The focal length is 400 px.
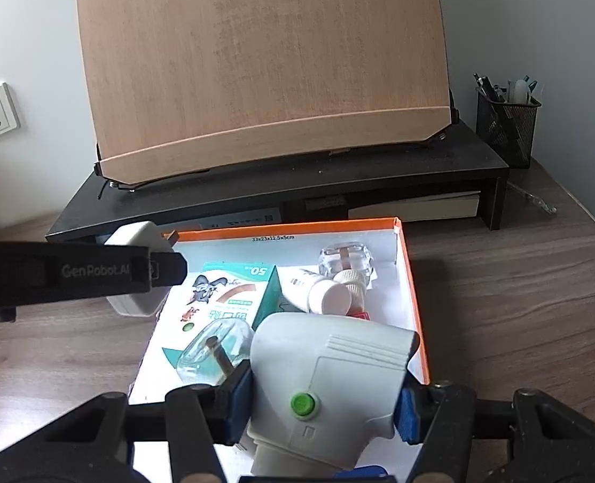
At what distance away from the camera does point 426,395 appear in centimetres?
9.6

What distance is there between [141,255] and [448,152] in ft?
1.103

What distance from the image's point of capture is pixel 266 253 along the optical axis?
0.382 metres

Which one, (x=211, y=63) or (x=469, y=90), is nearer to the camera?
(x=211, y=63)

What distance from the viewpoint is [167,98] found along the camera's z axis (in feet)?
1.290

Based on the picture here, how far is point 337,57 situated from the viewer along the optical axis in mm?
377

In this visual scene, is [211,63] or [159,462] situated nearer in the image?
[159,462]

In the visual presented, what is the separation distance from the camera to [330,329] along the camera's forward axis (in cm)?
12.5

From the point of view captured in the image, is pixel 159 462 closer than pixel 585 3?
Yes

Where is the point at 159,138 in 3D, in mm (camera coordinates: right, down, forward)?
(-152, -114, 409)

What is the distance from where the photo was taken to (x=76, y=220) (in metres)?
0.394

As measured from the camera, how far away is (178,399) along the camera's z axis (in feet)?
0.288

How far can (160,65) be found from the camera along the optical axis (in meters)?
0.379

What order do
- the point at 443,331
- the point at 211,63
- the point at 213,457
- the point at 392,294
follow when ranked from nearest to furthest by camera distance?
the point at 213,457
the point at 443,331
the point at 392,294
the point at 211,63

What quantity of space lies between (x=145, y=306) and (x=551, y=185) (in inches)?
19.97

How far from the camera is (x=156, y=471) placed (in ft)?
0.756

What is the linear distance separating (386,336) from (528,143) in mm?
488

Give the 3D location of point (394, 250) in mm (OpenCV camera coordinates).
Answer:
(90, 8, 361)

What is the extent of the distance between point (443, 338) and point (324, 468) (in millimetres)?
222

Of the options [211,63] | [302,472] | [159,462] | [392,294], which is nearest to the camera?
[302,472]

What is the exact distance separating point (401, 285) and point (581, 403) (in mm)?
181

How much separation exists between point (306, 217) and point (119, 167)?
21.5cm

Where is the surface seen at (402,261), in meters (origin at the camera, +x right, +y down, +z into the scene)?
(0.086, 0.016, 0.320)
